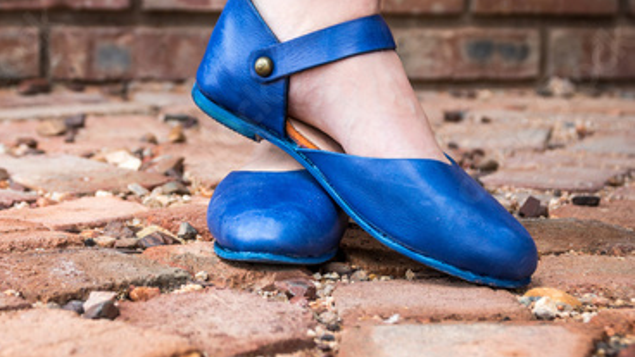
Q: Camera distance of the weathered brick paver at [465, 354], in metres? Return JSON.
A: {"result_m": 0.718}
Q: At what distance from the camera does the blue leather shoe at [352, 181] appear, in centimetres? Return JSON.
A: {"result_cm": 86.9}
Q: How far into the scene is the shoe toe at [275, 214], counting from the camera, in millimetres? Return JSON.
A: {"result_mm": 868}
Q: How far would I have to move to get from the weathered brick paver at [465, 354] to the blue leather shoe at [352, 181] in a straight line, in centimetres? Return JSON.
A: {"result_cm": 18.4}
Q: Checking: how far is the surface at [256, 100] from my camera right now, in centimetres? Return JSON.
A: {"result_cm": 91.5}
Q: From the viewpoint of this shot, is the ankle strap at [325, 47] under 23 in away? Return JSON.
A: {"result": false}
